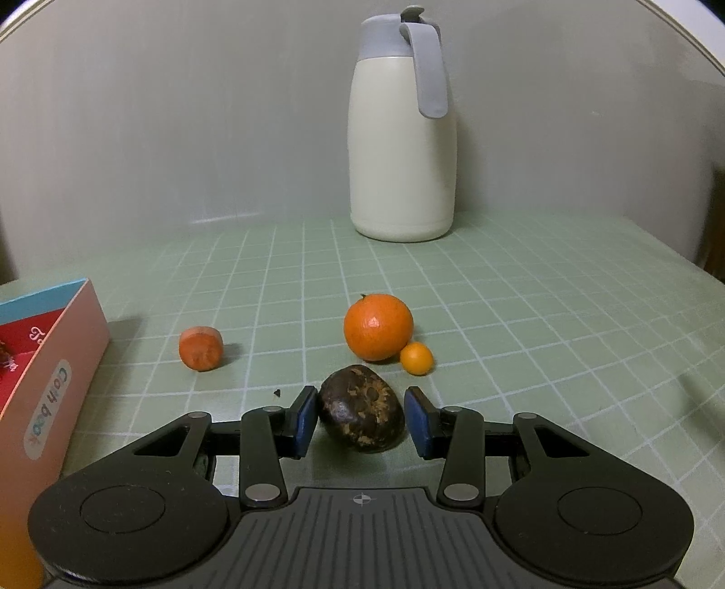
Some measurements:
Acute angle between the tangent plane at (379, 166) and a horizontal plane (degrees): 90
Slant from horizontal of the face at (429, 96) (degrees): 80
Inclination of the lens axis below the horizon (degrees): 30
